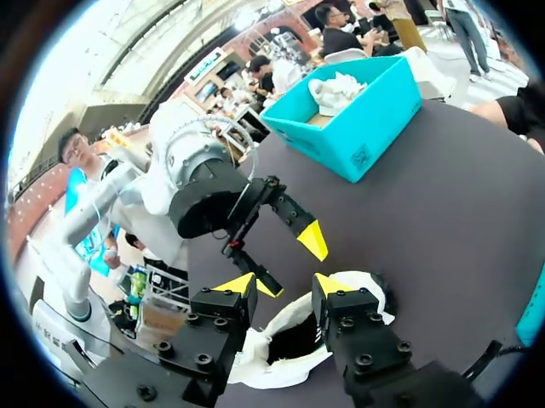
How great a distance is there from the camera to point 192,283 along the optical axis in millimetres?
571

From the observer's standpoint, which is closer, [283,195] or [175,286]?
[283,195]

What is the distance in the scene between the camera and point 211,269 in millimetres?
527

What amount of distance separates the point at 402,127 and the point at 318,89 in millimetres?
297

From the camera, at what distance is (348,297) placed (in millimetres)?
80

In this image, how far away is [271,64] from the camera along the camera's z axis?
1.58 m

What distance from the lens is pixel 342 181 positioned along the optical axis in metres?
0.36

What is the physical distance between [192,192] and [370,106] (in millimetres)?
303

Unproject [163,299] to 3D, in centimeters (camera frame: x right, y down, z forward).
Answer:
(-142.0, 106.4, 155.0)

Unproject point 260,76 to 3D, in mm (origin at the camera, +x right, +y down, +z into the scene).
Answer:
(-311, -1672, 1782)

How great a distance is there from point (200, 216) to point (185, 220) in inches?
0.69

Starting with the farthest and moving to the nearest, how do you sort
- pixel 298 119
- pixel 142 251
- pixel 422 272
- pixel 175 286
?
pixel 175 286
pixel 142 251
pixel 298 119
pixel 422 272

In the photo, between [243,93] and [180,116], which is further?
[243,93]

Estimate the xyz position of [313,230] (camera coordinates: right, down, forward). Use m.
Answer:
(0.028, 0.021, 0.173)

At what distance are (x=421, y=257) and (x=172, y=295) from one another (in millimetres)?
2304

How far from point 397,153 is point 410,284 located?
24.8 cm

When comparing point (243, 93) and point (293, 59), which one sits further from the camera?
point (293, 59)

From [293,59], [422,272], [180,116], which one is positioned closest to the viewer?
[422,272]

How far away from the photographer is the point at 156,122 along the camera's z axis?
23.1cm

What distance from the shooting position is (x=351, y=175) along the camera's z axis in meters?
0.32

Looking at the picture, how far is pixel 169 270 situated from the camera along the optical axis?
1863mm

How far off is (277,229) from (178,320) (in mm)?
2110

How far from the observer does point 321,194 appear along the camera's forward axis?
383mm
